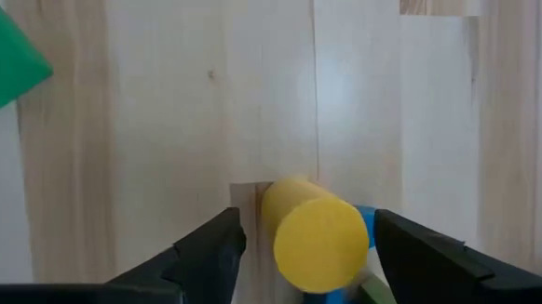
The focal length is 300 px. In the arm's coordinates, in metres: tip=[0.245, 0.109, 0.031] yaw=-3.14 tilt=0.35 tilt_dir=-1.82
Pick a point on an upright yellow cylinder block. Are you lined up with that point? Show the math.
Upright yellow cylinder block: pixel (314, 233)
Where the gripper would land: (311, 221)
Error right in the picture ≈ -0.003 m
Error up in the picture ≈ 0.000 m
Picture right, in the arm's axes = (cos(yaw), sin(yaw)) = (cos(-3.14), sin(-3.14)) = (-1.000, -0.002)
Picture up, in the arm's axes = (-sin(yaw), cos(yaw)) = (0.002, -1.000)
Move = error right · picture right + error up · picture up = -0.003 · (-1.000, -0.002) + 0.000 · (0.002, -1.000) = (0.003, 0.000) m
Target = tip + move = (0.245, 0.109) + (0.003, 0.000) = (0.248, 0.109) m
Length of the move = √(0.003² + 0.000²) = 0.003 m
Lined up (within 0.02 m)? 0.003 < 0.02, so yes
